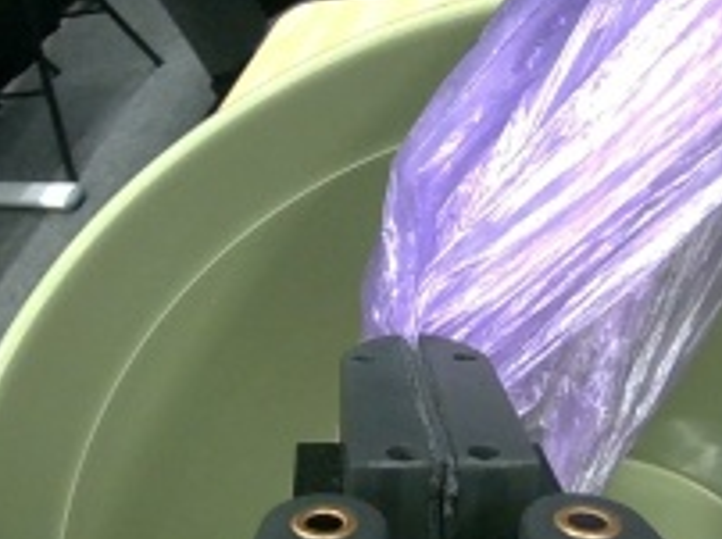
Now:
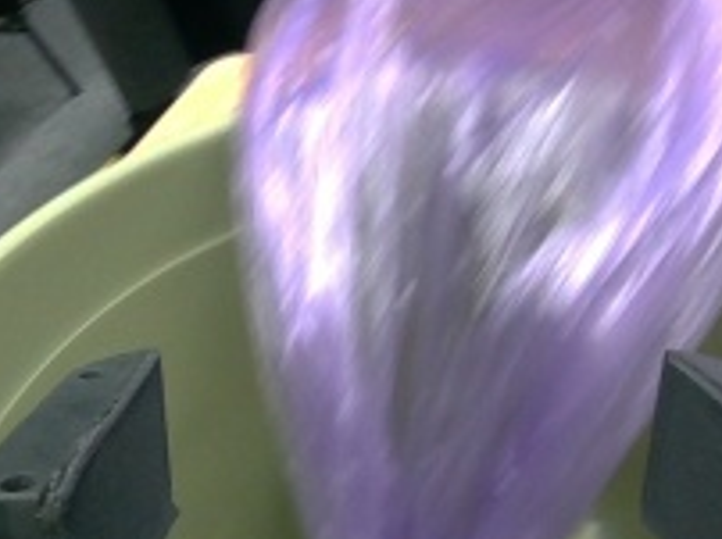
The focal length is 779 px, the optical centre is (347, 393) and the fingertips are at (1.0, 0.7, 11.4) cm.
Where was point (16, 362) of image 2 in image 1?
[125, 331]
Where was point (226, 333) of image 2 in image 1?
[319, 281]
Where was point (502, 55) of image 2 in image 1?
out of view
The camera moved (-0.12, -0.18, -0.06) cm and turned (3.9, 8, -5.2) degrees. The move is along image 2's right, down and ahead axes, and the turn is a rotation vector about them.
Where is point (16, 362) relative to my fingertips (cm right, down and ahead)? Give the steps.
In image 1: (125, 331)
Lens distortion: small
Corrected for the turn = (125, 331) rotated by (-3.9, -8, 5.2) degrees = (8, 356)
Disparity in x = 8 − 16 = -8 px, too small to triangulate
Estimated depth ≈ 19.6 cm
Right of the camera = (x − centre x) × depth / focal length = (16 − 347) × 19.6 / 779 = -8.3 cm
Down from the camera = (y − centre y) × depth / focal length = (362 − 393) × 19.6 / 779 = -0.8 cm
From the fingertips = (right, down, depth) − fingertips = (-8.3, -0.8, 19.6) − (1.0, 0.7, 11.4) = (-9.3, -1.5, 8.2) cm
Would the fingertips close on that exact spot? no
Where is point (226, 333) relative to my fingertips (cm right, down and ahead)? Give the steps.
In image 1: (319, 281)
Lens distortion: small
Corrected for the turn = (319, 281) rotated by (-3.9, -8, 5.2) degrees = (218, 326)
Disparity in x = 218 − 226 = -8 px, too small to triangulate
Estimated depth ≈ 23.9 cm
Right of the camera = (x − centre x) × depth / focal length = (226 − 347) × 23.9 / 779 = -3.7 cm
Down from the camera = (y − centre y) × depth / focal length = (333 − 393) × 23.9 / 779 = -1.8 cm
From the fingertips = (right, down, depth) − fingertips = (-3.7, -1.8, 23.9) − (1.0, 0.7, 11.4) = (-4.7, -2.5, 12.5) cm
Would the fingertips close on that exact spot? no
